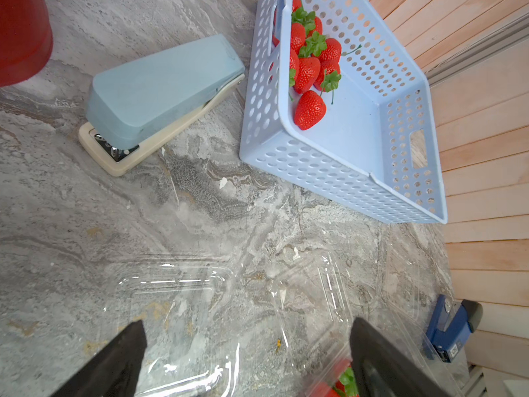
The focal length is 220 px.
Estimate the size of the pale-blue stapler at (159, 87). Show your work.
True span ≈ 13.9 cm
Edge pixels: (82, 144), (225, 39)
Apparent span = √((225 - 82)² + (144 - 39)²) = 177 px
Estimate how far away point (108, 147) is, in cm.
16.2
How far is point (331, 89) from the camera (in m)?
0.334
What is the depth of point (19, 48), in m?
0.133
